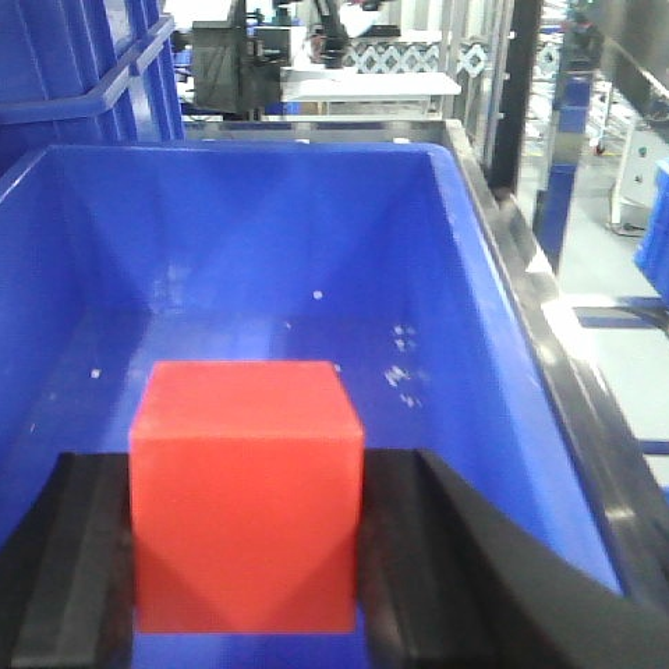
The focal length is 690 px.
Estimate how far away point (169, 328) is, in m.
0.65
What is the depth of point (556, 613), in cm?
6.9
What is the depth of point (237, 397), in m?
0.11
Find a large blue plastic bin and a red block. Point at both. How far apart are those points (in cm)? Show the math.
Large blue plastic bin: pixel (662, 257), depth ≈ 99.5 cm
Red block: pixel (247, 449), depth ≈ 10.1 cm
Offset across the image ≈ 60.5 cm
Depth offset = 99.5 − 10.1 = 89.4 cm
Distance = √(offset across the image² + depth offset²) = √(60.5² + 89.4²) = 107.9 cm
